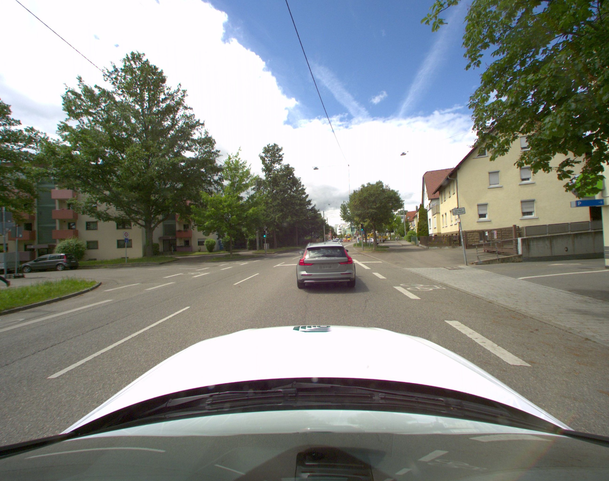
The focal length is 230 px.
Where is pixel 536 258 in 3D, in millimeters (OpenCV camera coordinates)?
(12108, 1012, 12125)

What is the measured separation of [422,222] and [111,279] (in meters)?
40.7

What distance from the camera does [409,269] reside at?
36.0ft

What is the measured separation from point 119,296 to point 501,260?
16.9 meters

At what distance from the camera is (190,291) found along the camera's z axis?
8115 mm

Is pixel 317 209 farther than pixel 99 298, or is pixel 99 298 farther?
pixel 317 209

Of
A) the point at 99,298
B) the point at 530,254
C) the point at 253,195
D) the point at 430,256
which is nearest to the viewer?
the point at 99,298

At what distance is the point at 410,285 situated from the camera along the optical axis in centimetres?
742

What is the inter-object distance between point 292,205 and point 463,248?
76.2ft

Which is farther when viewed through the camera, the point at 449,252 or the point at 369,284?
the point at 449,252

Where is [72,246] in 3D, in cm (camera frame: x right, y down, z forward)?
(-3000, 98, 2898)

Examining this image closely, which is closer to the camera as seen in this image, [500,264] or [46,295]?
[46,295]

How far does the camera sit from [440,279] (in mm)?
8268

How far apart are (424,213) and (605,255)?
31001 mm

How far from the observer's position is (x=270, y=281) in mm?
9032

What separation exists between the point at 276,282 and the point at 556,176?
27.0ft

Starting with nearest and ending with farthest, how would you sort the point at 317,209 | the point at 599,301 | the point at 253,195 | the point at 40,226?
the point at 599,301, the point at 253,195, the point at 40,226, the point at 317,209

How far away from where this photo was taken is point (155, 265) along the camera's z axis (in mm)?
20468

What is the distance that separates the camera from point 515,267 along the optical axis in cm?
1014

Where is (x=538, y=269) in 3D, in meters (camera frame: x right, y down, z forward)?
(9.27, 1.23, 9.19)

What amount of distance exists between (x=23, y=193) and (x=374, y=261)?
121 feet

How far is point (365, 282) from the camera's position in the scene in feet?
26.1

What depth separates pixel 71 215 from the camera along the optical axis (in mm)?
31088
